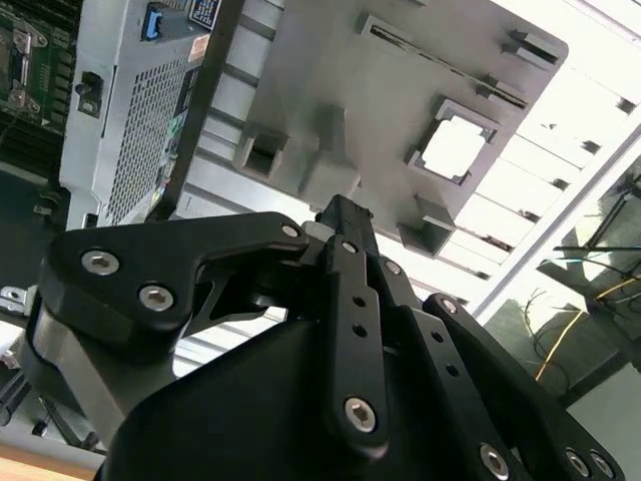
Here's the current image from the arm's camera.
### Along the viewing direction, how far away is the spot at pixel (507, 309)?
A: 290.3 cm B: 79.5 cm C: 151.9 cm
C: 151.9 cm

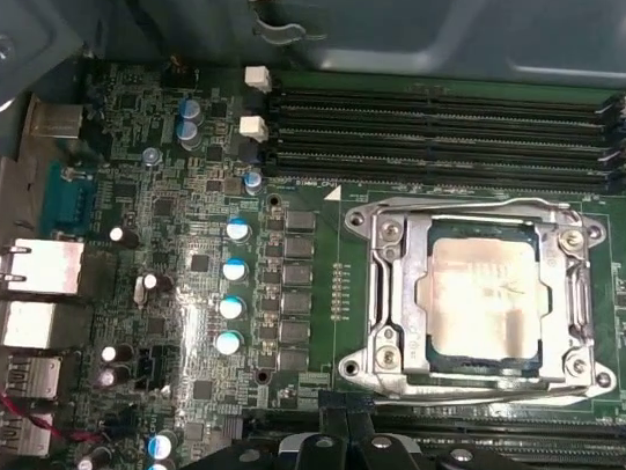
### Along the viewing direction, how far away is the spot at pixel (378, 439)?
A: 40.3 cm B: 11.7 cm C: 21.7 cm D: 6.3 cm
B: 11.7 cm

